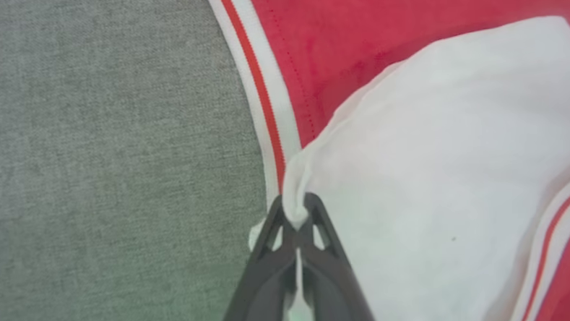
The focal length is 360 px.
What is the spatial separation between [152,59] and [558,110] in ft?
0.51

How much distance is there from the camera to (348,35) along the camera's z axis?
0.451ft

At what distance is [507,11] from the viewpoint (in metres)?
0.14

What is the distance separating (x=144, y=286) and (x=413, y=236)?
3.76 inches

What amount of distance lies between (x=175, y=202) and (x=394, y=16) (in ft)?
0.36

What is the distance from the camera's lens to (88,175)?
13.0 cm

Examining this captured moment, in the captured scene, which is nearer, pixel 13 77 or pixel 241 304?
pixel 241 304

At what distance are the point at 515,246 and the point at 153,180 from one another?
0.13m

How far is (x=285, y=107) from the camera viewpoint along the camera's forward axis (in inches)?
5.25

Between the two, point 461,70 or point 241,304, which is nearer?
point 241,304

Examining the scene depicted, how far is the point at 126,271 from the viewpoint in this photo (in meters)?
0.13

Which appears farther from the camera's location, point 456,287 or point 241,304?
point 456,287

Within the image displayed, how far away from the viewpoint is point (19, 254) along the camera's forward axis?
0.13 metres

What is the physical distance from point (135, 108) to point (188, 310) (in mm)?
75

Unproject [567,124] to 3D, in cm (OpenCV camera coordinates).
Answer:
(10.7, -1.3, 12.7)

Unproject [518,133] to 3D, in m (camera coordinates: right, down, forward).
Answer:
(0.085, -0.010, 0.125)

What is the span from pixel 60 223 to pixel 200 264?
0.167 feet

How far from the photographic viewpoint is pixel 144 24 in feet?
0.45

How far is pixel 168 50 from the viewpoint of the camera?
0.14 meters

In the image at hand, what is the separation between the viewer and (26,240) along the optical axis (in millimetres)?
127

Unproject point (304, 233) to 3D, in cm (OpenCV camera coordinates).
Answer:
(0.5, 1.8, 8.7)
